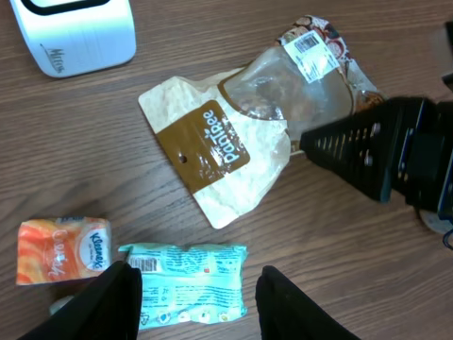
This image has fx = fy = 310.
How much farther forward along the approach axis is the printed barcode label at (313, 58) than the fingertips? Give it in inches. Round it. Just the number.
10
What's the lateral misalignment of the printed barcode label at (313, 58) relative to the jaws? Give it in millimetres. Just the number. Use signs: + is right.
+117
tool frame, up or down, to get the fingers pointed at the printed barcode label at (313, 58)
up
